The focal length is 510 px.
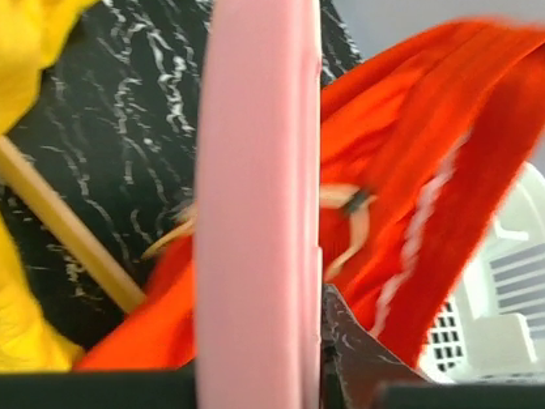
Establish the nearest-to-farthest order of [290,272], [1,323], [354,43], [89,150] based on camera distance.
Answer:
[290,272], [1,323], [89,150], [354,43]

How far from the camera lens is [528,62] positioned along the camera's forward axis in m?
0.303

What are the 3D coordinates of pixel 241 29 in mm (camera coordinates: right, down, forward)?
(-3, -18, 54)

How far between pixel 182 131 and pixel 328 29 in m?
0.373

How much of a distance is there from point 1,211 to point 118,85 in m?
0.201

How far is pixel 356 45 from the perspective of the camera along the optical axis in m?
0.890

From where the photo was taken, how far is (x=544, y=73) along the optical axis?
301 millimetres

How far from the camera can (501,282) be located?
30.42 inches

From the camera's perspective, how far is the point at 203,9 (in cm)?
73.0

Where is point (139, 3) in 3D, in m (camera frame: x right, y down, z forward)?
(-0.169, -0.256, 0.674)

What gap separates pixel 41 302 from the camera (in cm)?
47.6

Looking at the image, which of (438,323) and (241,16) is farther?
(438,323)

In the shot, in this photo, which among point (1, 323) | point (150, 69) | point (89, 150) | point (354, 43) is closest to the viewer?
point (1, 323)

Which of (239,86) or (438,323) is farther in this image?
(438,323)

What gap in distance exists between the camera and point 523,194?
2.428ft

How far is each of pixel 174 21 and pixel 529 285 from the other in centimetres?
63.2

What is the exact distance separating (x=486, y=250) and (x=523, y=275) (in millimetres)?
66

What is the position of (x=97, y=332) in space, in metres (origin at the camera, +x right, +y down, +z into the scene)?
(-0.164, 0.121, 0.489)

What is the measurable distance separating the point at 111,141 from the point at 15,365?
1.130 feet

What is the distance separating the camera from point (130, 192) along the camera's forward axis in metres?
0.564

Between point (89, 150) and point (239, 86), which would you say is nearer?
point (239, 86)

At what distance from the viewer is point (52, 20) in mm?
519

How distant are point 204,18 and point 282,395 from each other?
2.414ft
